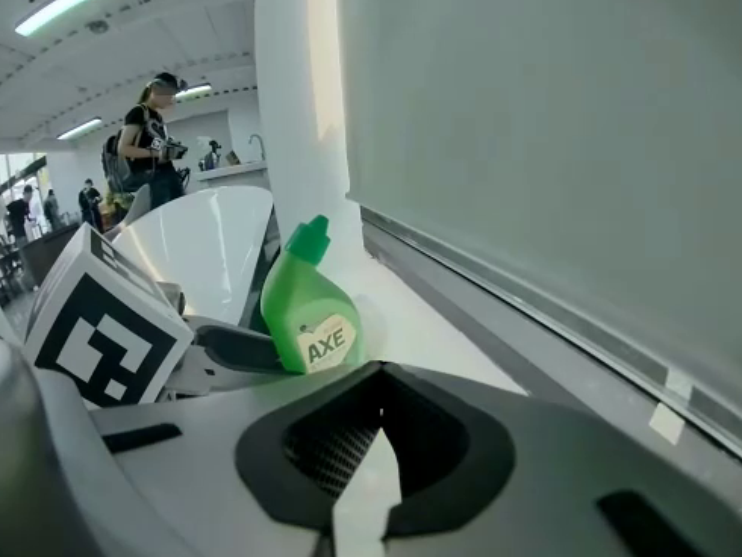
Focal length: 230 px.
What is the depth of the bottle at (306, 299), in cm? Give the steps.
Physical size ≈ 6.7 cm
Edges: (262, 314), (340, 289)
Size in the image = √((340 - 262)² + (314 - 289)²) = 82 px
Distance = focal length · physical size / size in the image = 230 · 6.7 / 82 = 18.8 cm
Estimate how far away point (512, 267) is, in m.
0.144
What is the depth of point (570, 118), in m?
0.087
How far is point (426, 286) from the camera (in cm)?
44.2
